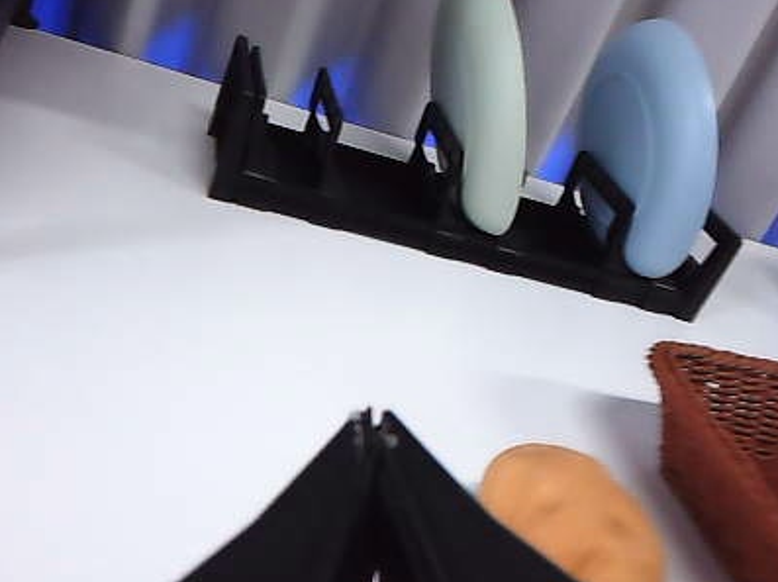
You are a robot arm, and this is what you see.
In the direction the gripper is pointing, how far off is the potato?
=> around 18.5 cm
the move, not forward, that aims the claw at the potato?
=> right 8.2 cm, down 15.1 cm
